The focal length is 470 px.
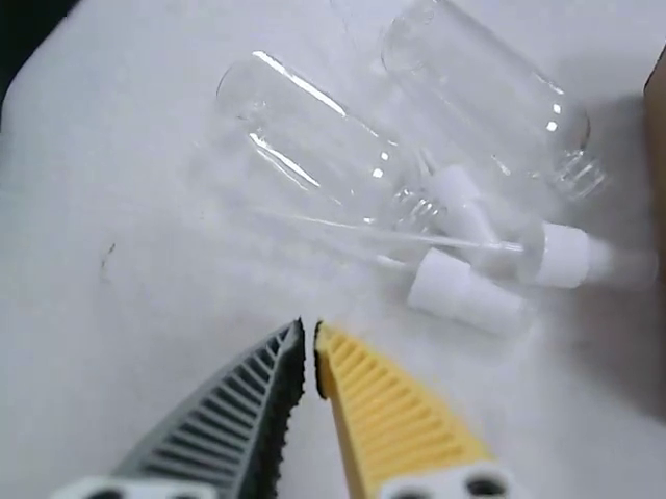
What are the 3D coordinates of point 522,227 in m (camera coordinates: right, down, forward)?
(0.072, -0.009, 0.180)

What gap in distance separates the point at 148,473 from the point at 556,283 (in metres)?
0.14

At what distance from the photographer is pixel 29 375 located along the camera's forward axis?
0.19m

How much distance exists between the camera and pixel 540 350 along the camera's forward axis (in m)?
0.16

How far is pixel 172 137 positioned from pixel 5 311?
0.10 m

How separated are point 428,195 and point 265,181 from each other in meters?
0.07

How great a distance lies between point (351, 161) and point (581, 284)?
0.10 meters

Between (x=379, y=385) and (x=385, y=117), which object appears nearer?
(x=379, y=385)

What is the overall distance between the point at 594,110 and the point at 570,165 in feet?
0.10

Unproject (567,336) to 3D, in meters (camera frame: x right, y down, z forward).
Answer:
(0.079, 0.029, 0.159)

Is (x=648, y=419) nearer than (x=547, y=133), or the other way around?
(x=648, y=419)

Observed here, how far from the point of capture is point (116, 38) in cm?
26.6

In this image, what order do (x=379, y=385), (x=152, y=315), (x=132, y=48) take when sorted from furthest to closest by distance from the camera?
(x=132, y=48) → (x=152, y=315) → (x=379, y=385)

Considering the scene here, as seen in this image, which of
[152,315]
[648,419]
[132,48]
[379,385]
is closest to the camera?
[379,385]

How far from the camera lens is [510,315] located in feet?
0.53

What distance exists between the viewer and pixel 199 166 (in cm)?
21.3

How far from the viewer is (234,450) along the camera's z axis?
8.5 cm

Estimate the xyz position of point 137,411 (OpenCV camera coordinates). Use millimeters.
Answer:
(-72, 59, 172)

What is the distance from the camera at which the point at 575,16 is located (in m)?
0.22

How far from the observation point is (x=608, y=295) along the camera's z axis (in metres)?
0.16

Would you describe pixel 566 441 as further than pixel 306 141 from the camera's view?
No

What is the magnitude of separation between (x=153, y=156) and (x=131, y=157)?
0.01 metres

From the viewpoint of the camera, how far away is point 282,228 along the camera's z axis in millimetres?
193
